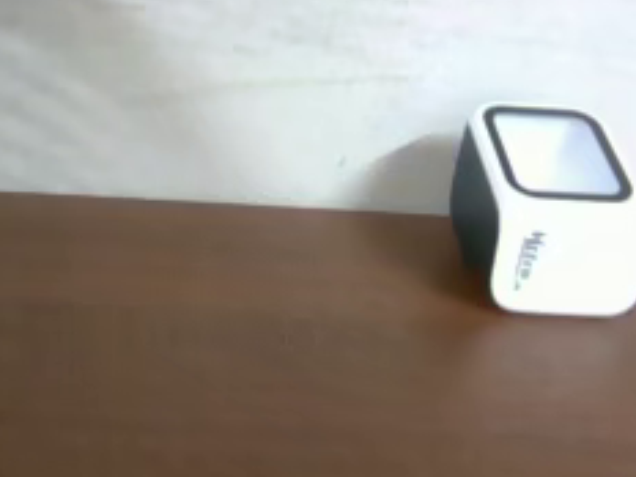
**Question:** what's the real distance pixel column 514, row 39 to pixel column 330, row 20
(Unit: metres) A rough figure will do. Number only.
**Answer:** 0.12

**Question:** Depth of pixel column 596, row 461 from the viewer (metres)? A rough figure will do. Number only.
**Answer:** 0.44

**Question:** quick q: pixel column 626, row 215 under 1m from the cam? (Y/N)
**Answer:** Y

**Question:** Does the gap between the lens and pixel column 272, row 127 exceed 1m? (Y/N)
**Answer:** N

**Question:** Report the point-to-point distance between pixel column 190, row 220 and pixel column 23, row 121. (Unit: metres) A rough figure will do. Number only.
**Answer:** 0.13

